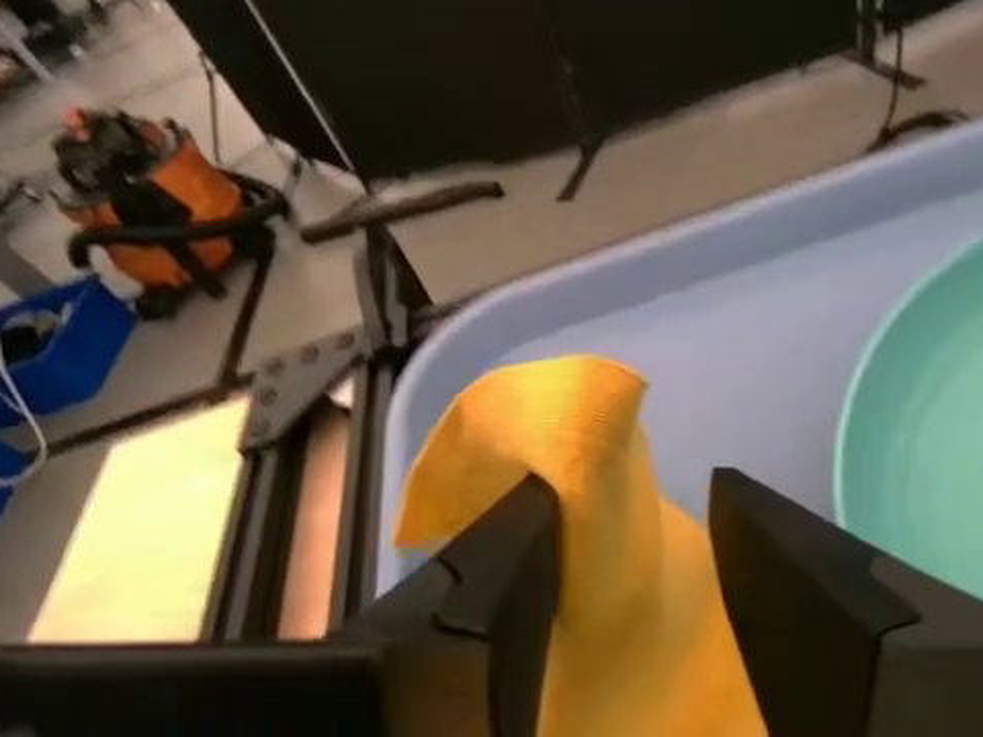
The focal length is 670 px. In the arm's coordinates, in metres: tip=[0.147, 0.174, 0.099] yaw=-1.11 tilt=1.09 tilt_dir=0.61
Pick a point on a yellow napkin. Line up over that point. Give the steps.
Yellow napkin: pixel (560, 441)
Spot straight below the gripper: (625, 491)
Offset right in the picture ~ -0.008 m
Offset up in the picture ~ 0.002 m
Picture right, in the arm's axes = (cos(yaw), sin(yaw)) = (cos(-1.11), sin(-1.11)) = (0.445, -0.896)
Picture up, in the arm's axes = (-sin(yaw), cos(yaw)) = (0.896, 0.445)
Move = offset right * picture right + offset up * picture up = -0.008 * (0.445, -0.896) + 0.002 * (0.896, 0.445) = (-0.002, 0.008) m
Goal = tip + move = (0.147, 0.174) + (-0.002, 0.008) = (0.145, 0.182) m
Length of the move = sqrt((-0.002)**2 + 0.008**2) = 0.008 m
Lined up before moving (within 0.02 m)? 0.008 < 0.02, so yes
